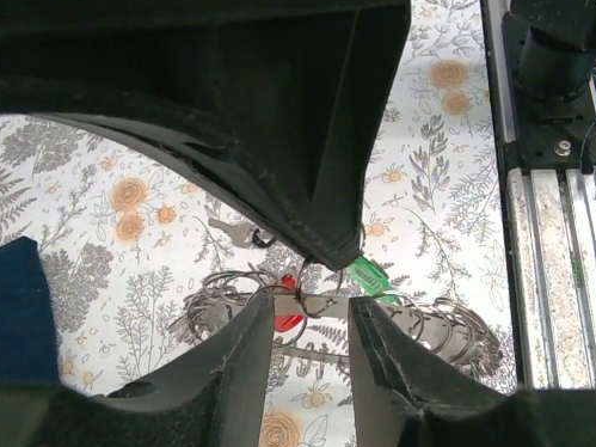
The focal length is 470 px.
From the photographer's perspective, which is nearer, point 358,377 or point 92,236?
point 358,377

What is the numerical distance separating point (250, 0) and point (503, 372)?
0.342 m

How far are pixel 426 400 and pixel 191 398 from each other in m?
0.034

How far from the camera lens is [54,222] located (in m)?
0.493

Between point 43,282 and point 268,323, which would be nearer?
point 268,323

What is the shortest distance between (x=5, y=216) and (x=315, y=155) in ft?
1.665

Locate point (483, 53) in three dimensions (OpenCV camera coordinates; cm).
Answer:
(19.6, -18.0, 48.9)

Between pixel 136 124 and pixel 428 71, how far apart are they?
473 millimetres

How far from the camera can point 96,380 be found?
0.400m

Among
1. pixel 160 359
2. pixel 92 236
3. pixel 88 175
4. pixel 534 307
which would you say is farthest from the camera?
pixel 88 175

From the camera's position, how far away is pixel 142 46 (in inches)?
2.69

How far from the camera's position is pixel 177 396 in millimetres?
68

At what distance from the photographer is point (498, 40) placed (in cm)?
49.3

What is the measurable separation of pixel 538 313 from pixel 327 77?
1.058 feet

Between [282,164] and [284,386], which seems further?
[284,386]

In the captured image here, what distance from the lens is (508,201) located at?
0.414m

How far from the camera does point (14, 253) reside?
445 mm

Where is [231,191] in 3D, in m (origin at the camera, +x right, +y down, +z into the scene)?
(-0.015, -0.007, 0.109)

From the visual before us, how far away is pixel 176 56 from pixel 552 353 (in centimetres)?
35.9

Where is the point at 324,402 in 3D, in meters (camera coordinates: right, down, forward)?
(0.020, 0.138, 0.353)

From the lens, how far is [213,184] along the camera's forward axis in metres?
0.109

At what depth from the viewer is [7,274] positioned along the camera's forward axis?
0.434 metres

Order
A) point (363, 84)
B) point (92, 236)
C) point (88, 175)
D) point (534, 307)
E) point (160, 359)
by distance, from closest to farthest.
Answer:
point (363, 84), point (534, 307), point (160, 359), point (92, 236), point (88, 175)
